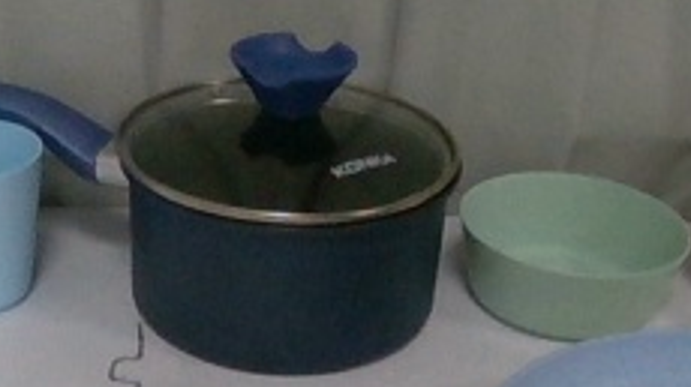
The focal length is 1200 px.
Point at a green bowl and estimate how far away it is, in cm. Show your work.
Pixel: (596, 247)
Opposite edges: (467, 255), (686, 255)
Span in pixels = 686 - 467 = 219 px
Physical span ≈ 11.1 cm
Depth = focal length · physical span / span in pixels = 1200 · 11.1 / 219 = 60.8 cm
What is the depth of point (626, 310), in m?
0.600
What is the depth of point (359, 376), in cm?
58.3
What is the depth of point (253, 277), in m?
0.551
